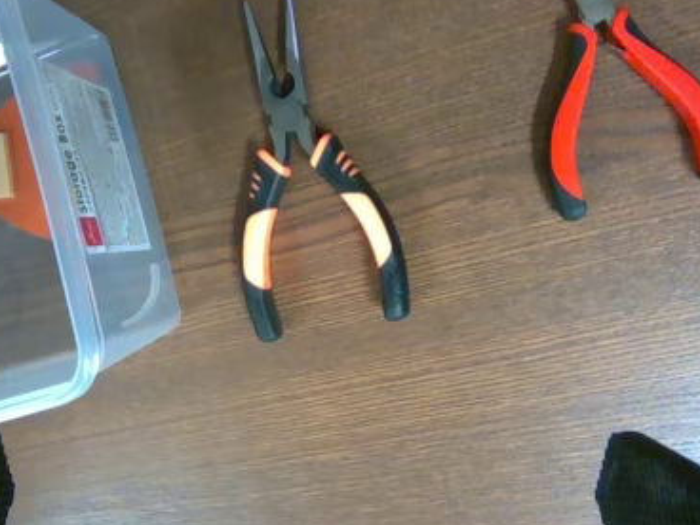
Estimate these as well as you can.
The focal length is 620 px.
distance camera to the surface at (x=430, y=309): 29.3 cm.
distance camera to the surface at (x=544, y=219): 28.1 cm.
distance camera to the surface at (x=99, y=387): 33.0 cm.
distance camera to the surface at (x=461, y=345): 29.2 cm.
distance camera to the surface at (x=641, y=221): 27.4 cm.
distance camera to the surface at (x=603, y=8): 26.1 cm.
dist the surface at (x=603, y=8) to the surface at (x=320, y=440): 23.3 cm.
the surface at (x=320, y=440) depth (from camera): 30.8 cm.
